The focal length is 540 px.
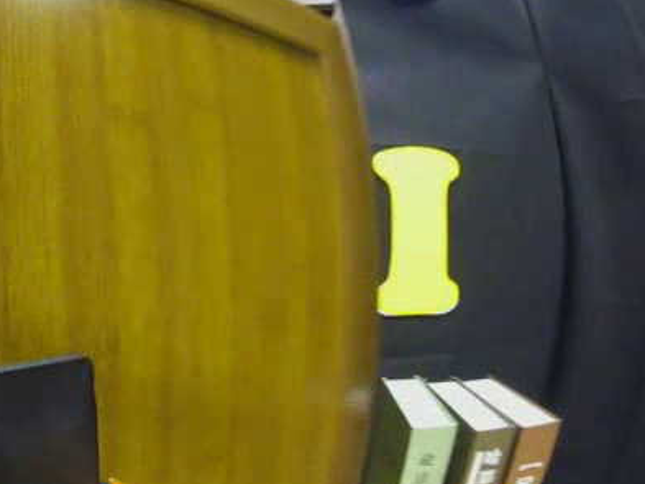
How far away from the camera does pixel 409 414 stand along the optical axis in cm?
48.8

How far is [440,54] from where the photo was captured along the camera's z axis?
39.56 inches

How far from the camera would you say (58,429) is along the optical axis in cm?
11.2

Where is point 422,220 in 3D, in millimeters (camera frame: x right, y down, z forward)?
(198, -44, 1008)

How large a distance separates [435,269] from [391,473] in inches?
22.70

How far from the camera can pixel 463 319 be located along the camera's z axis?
3.391 feet

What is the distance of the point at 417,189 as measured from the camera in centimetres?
100.2

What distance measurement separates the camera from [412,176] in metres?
1.00

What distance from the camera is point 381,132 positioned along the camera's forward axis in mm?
983

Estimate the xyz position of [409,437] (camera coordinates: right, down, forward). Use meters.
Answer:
(0.096, 0.189, 0.451)

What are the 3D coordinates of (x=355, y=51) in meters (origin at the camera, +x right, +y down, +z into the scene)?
(0.095, -0.398, 0.968)

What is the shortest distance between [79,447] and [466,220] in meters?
0.98

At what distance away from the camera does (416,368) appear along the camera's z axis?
1026 mm

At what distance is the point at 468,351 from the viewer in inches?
40.90
